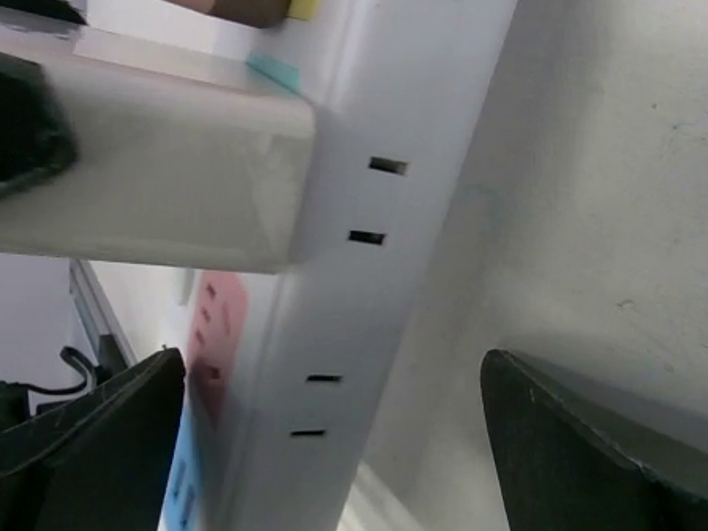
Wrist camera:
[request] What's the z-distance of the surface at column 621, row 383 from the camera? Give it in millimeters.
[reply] 123
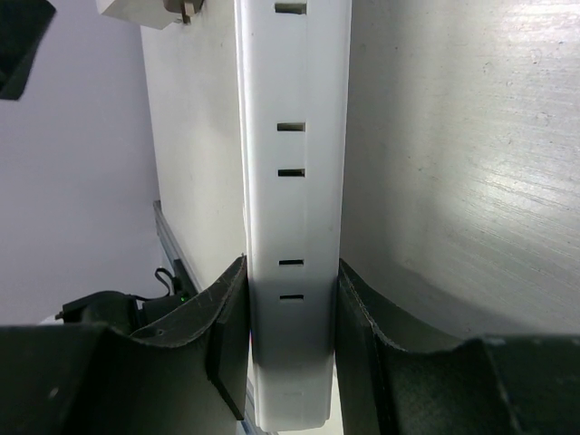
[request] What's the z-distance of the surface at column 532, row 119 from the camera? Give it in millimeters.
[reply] 85
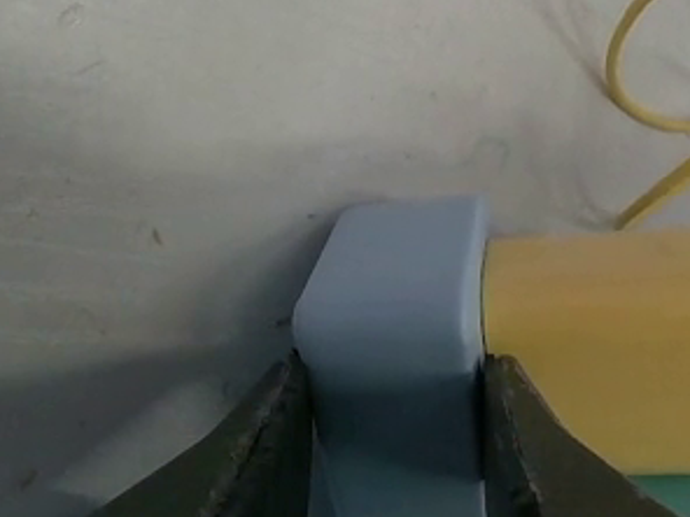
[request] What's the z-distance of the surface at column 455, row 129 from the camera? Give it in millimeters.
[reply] 190
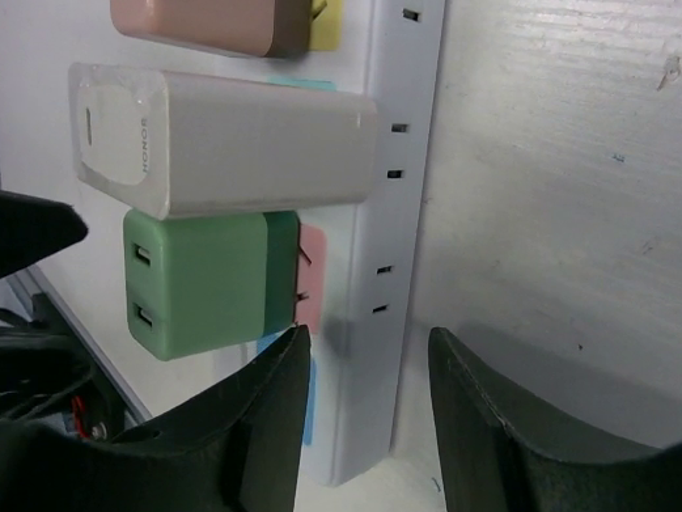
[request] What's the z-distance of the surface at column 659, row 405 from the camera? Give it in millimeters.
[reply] 117
